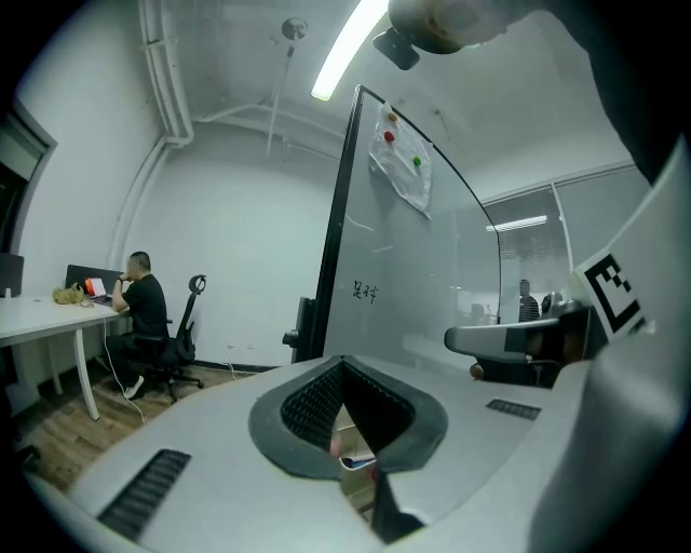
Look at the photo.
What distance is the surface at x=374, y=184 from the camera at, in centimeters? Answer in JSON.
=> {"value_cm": 27.8}
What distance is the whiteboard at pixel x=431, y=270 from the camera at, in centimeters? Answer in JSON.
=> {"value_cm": 35.9}
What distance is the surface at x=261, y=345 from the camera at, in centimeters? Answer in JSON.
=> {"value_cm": 173.6}
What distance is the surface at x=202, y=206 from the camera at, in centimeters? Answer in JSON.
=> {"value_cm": 147.0}
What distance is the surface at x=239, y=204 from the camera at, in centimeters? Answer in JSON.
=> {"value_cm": 170.5}
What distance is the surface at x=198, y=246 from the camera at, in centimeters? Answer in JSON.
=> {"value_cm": 144.7}
